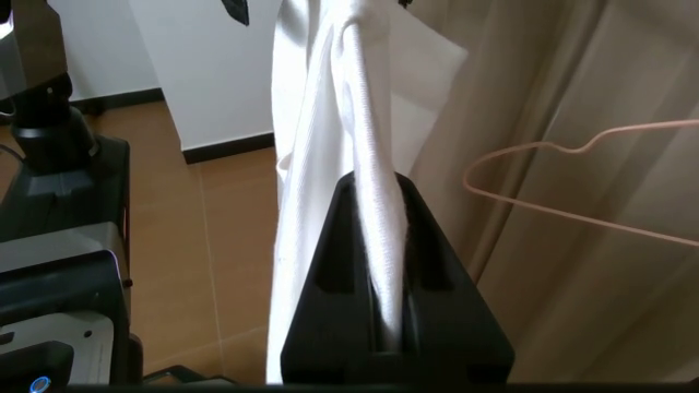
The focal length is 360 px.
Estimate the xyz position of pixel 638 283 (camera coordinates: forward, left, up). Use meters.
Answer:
(0.581, -0.503, -0.148)

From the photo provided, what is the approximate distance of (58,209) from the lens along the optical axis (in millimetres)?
454

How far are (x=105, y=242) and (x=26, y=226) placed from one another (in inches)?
4.33

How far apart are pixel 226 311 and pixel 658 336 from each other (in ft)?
3.768

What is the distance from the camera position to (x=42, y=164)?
47.2 centimetres

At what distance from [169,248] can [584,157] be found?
4.606 ft

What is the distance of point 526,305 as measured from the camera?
88.7cm

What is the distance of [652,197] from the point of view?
0.518 metres

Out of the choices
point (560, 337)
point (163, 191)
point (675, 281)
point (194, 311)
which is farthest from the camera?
point (163, 191)

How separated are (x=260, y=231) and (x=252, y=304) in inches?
12.98

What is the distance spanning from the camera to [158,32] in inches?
54.91

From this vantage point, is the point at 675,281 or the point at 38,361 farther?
the point at 675,281

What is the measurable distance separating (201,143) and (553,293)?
5.277ft

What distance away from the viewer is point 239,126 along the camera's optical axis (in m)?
1.756

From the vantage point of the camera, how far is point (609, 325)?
26.23 inches

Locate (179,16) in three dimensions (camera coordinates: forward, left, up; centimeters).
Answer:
(138.6, 65.5, 71.9)

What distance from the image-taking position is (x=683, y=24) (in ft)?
1.379

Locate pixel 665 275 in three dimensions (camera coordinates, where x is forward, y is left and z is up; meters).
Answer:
(0.537, -0.508, -0.125)

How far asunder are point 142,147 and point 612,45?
2.015m

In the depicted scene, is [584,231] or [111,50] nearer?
[584,231]

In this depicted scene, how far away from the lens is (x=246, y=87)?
1649mm

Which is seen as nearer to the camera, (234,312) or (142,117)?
(234,312)

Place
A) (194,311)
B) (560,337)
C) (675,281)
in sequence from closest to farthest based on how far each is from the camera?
(675,281) → (560,337) → (194,311)
